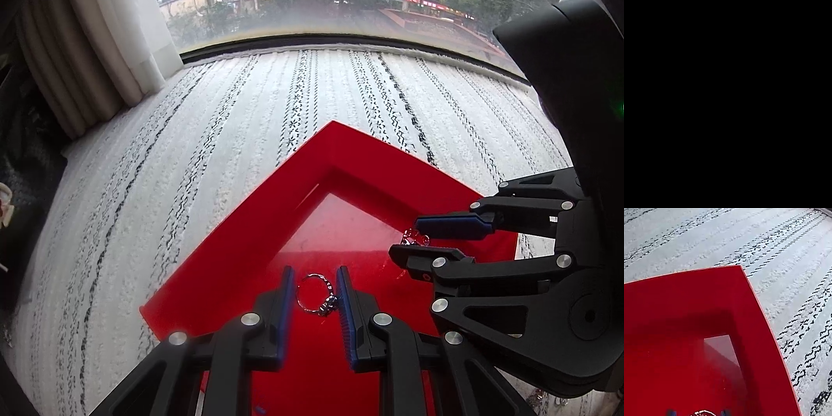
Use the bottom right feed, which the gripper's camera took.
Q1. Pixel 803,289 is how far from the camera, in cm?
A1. 23.2 cm

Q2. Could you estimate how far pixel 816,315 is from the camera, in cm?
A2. 21.1 cm

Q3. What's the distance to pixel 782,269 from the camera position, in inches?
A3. 9.8 in

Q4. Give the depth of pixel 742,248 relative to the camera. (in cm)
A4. 26.7 cm

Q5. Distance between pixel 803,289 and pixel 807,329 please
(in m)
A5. 0.054 m

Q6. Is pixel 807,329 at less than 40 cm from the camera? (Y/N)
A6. Y

